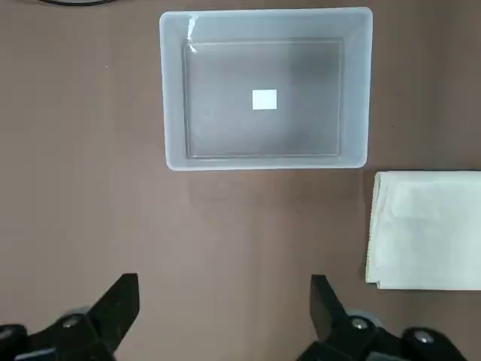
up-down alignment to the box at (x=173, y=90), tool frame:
Up 0.17 meters.
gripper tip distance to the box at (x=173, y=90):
0.41 meters.
